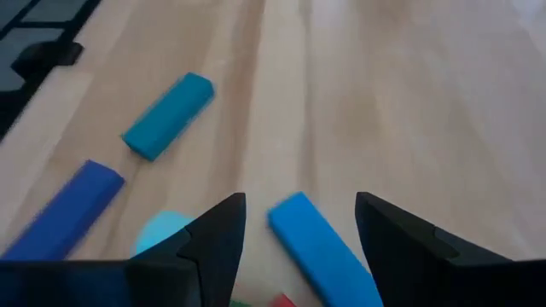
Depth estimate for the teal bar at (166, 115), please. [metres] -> It's 0.190 metres away.
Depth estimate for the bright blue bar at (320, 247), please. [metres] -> It's 0.139 metres away.
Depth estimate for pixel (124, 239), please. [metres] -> It's 0.160 metres away.
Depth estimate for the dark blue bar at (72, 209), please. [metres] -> It's 0.157 metres away.
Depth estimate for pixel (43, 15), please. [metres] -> It's 0.292 metres away.
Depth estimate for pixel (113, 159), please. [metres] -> It's 0.190 metres away.
